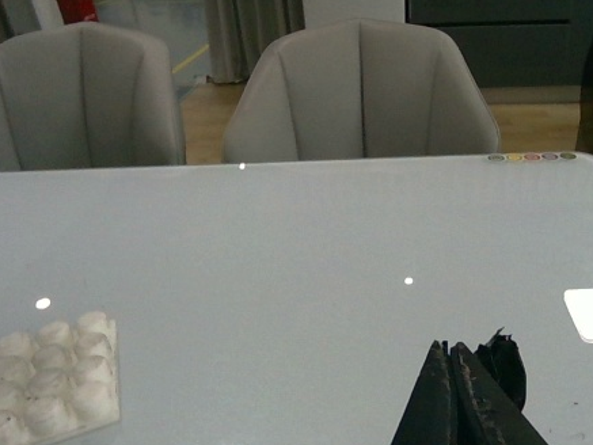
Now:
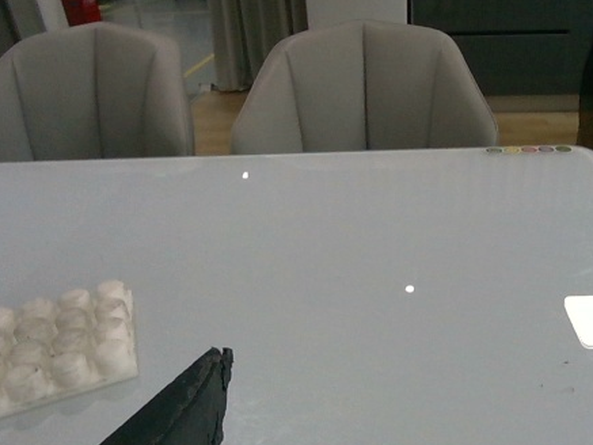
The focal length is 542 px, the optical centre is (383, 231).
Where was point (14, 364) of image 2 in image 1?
out of view
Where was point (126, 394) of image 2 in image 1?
[107, 440]
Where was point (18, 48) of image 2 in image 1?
[1, 49]
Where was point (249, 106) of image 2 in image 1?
[240, 111]
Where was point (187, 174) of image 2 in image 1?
[177, 185]
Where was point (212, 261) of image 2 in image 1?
[201, 284]
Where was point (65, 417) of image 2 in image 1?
out of view
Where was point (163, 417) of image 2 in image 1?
on the gripper
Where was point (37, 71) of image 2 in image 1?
[21, 74]
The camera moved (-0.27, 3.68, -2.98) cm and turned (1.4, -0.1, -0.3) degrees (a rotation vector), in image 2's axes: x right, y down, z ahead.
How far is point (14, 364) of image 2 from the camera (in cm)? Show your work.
In image 1: out of view, so can't triangulate
Depth ≈ 43.8 cm
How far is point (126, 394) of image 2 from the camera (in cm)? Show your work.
In image 1: (107, 440)
Lens distortion: small
With the camera's turn undone = (107, 440) rotated by (-1.4, 0.1, 0.3) degrees = (104, 454)
Disparity in y = 454 - 394 = 60 px
Pixels from centre = 454 - 231 = 223 px
Depth = (focal length · move down - pixels from centre · move ahead) / disparity = (542 · 3.68 - 223 · (-2.98)) / 60 = (1994.56 - (-664.54)) / 60 = 2659.1 / 60 = 44.3 cm
